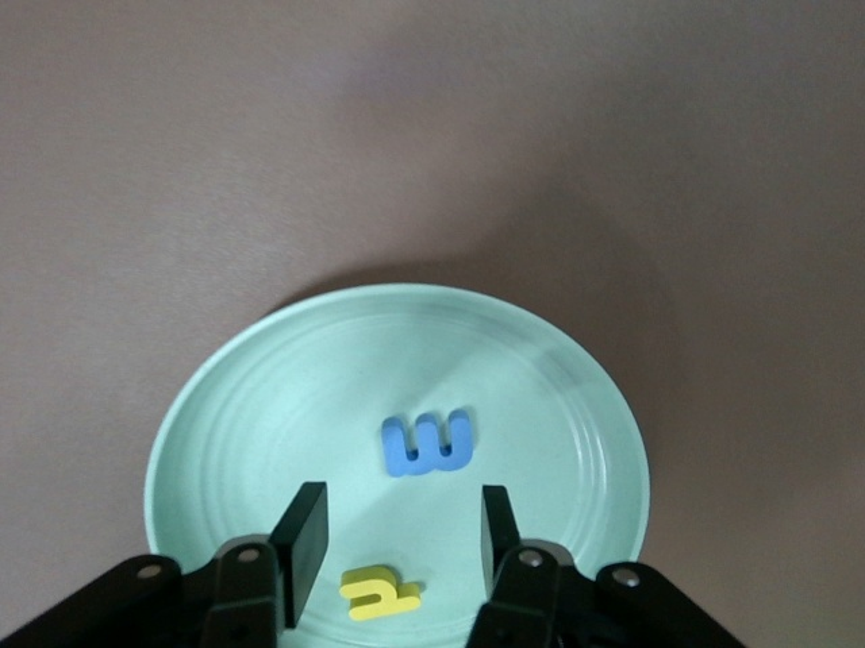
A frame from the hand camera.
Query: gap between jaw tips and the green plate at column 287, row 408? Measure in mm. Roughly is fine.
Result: 77 mm
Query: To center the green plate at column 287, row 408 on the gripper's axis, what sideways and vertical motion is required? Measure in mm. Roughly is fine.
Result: left by 51 mm; up by 26 mm
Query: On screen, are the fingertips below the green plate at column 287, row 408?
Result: yes
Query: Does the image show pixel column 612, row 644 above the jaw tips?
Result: no
